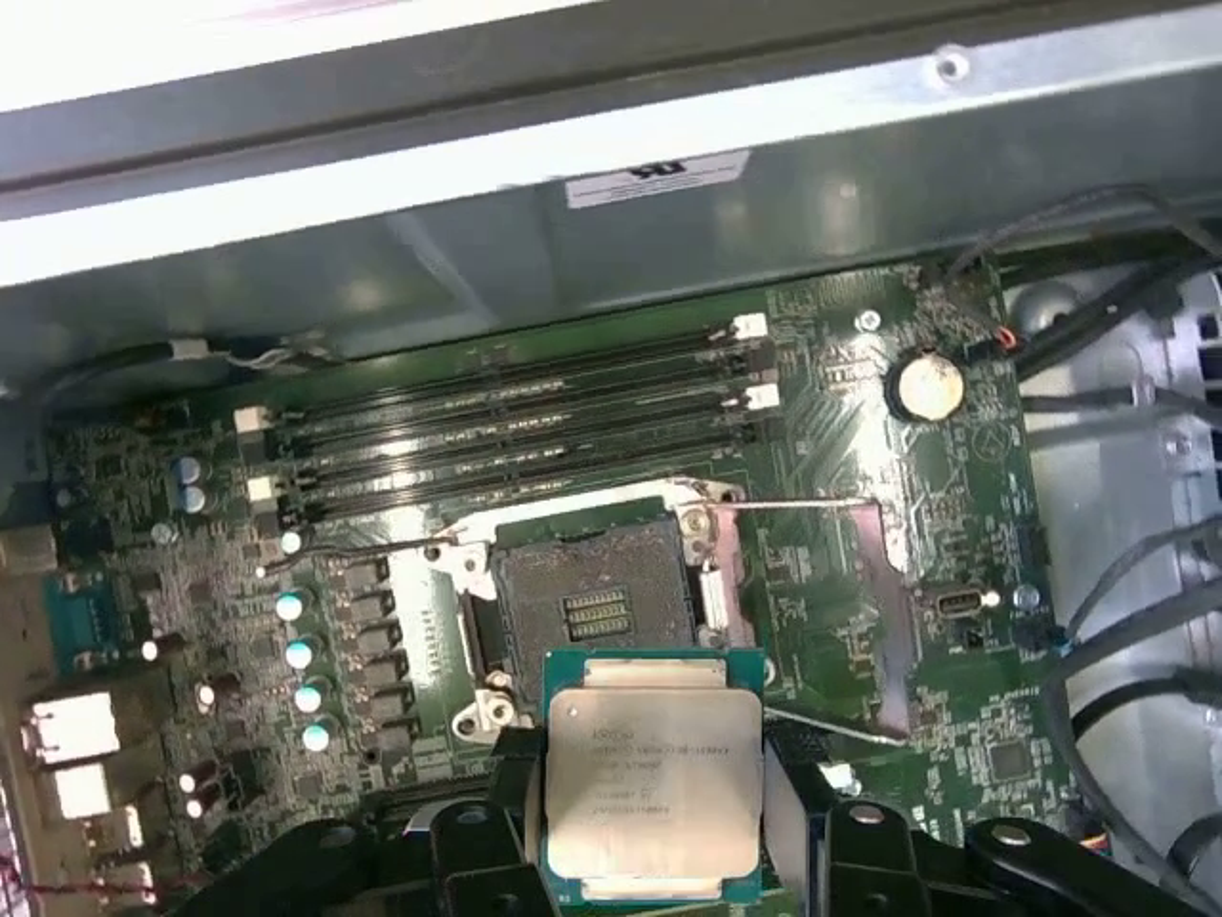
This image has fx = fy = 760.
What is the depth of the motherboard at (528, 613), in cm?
23.0
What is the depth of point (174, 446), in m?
0.237
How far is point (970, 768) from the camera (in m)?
0.244
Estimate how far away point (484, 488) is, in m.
0.237
